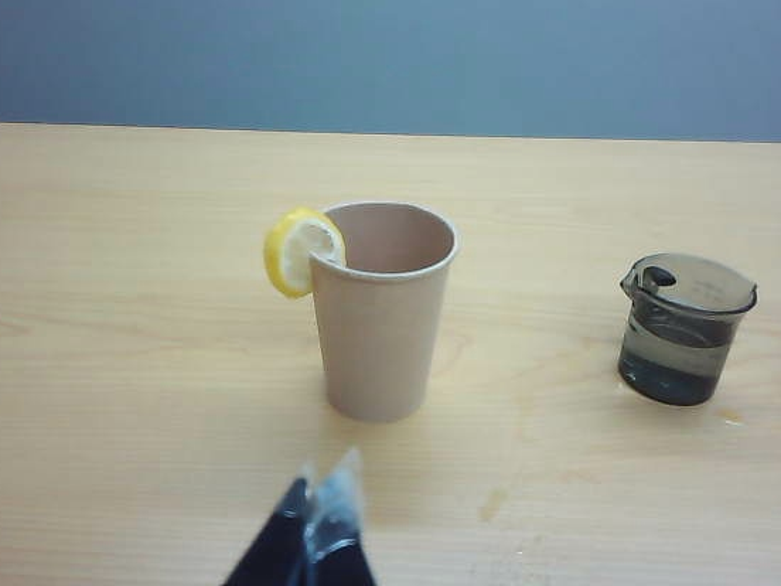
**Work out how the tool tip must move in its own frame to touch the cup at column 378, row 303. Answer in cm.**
right 0.9 cm, down 7.6 cm and forward 16.6 cm

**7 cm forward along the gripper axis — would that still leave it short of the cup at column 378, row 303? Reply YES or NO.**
YES

